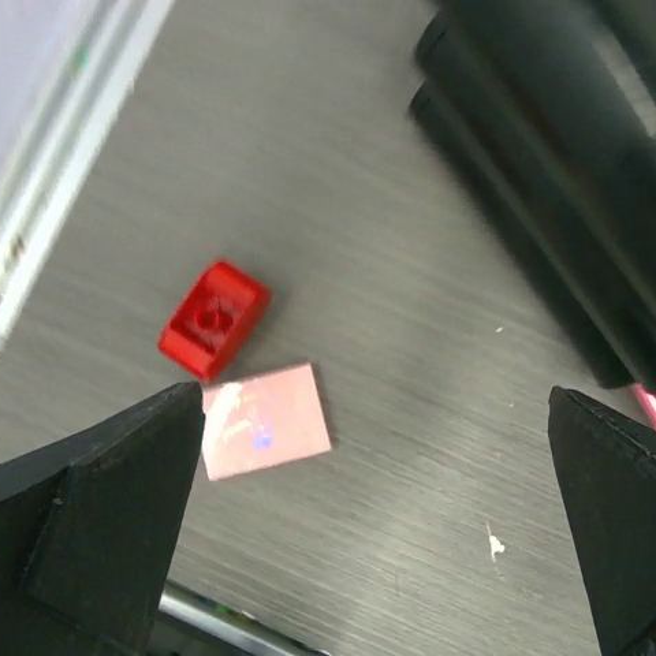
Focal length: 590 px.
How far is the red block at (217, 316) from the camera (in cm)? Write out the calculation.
Real span: about 5.9 cm
Endpoints: (183, 366), (246, 275)
Span in pixels = sqrt((246 - 183)^2 + (366 - 275)^2) = 111 px
Depth = focal length * real span / span in pixels = 590 * 5.9 / 111 = 31.4 cm
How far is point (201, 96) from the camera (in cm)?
36.2
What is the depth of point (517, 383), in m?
0.353
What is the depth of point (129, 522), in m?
0.107
